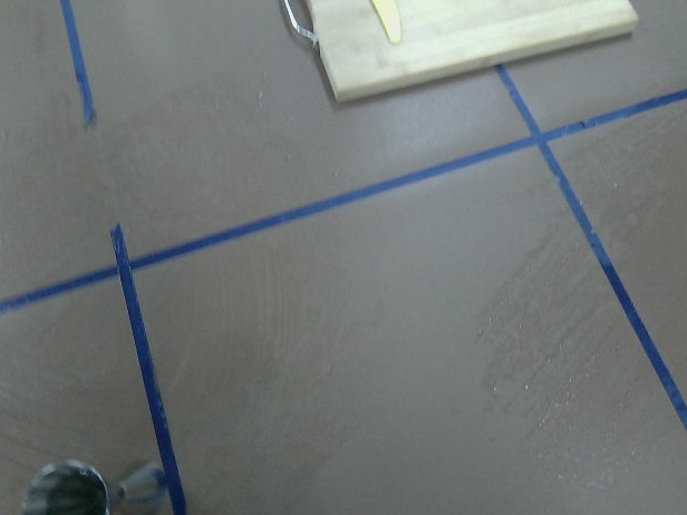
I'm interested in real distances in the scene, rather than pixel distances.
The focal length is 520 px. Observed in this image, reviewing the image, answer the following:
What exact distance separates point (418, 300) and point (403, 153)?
5.69 inches

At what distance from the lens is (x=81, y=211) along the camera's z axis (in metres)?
0.47

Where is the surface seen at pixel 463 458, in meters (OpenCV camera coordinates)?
(0.094, 0.158, 0.403)

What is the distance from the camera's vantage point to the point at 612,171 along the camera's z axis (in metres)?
0.49

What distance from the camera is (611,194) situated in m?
0.48

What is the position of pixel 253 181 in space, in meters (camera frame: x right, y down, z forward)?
(-0.083, -0.071, 0.480)

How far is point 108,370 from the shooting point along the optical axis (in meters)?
0.42

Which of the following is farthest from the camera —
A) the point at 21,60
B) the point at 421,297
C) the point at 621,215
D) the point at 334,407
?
the point at 21,60

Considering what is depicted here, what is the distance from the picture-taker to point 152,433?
0.40m

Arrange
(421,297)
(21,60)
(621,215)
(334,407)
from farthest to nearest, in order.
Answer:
(21,60) > (621,215) > (421,297) > (334,407)

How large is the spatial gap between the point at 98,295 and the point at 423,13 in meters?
0.41

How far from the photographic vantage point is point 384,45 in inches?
20.25

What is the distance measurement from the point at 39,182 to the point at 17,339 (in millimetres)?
145

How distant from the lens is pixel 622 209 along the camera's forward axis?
1.574ft

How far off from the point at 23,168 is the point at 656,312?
58.1cm

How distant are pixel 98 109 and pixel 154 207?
122mm

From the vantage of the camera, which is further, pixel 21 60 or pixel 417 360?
pixel 21 60

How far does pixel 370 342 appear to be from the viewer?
43.2cm

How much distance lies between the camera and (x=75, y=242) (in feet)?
1.49

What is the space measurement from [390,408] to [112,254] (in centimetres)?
27.2

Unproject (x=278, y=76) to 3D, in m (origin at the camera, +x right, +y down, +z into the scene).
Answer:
(-0.065, -0.181, 0.520)

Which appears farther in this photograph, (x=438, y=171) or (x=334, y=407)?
(x=438, y=171)
